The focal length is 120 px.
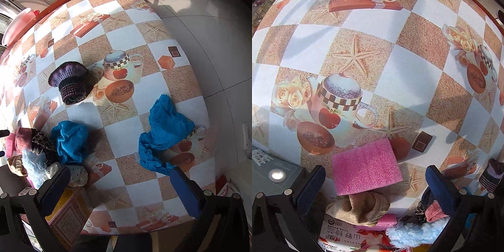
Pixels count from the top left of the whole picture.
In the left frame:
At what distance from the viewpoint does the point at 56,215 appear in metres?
0.125

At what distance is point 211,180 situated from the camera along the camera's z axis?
0.193m

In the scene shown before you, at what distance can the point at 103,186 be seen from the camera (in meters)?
0.227

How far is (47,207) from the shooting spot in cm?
5.7

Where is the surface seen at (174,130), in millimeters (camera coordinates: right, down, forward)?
(70, 6, 163)

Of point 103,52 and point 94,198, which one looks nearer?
point 103,52

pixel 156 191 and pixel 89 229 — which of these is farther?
pixel 89 229

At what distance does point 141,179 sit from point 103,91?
18.3cm

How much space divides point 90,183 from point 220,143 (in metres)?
0.932

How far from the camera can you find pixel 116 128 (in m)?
0.213

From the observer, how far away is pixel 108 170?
0.222m

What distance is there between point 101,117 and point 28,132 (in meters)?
0.166

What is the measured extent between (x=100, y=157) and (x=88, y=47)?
230mm

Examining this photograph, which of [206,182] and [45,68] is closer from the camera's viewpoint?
[206,182]

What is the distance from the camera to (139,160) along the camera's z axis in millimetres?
213

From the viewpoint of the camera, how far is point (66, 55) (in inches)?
8.30

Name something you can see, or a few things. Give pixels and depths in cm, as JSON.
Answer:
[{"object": "patterned carton", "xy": [72, 215], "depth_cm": 15.6}, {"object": "hat", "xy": [71, 83], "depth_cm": 16.5}, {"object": "dotted cream cloth", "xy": [77, 175], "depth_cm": 20.2}]

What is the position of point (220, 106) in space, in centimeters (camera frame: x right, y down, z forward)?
(70.6, -15.5, 67.5)
